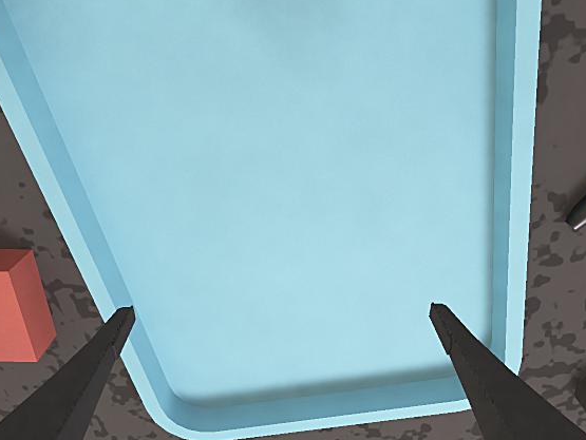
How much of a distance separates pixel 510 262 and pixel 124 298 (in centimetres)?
16.7

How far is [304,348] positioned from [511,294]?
98mm

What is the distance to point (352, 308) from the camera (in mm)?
203

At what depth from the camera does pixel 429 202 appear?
17.8cm

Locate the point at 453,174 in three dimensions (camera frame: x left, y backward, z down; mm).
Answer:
(-65, -173, -18)

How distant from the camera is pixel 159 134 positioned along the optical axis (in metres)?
0.166

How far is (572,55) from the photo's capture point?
6.10 inches

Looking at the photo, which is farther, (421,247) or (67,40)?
(421,247)

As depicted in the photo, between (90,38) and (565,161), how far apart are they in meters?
0.189

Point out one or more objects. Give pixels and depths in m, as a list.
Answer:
- tray (278, 168): 0.172 m
- block (2, 305): 0.184 m

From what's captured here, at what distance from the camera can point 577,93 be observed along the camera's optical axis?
0.529ft

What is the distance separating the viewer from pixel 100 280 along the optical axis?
179 millimetres

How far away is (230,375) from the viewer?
0.222 meters

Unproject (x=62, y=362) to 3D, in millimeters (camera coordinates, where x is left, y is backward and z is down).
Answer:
(120, -223, 74)

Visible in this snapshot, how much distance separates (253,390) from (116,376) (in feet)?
0.240

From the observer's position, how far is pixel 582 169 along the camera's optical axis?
0.573ft
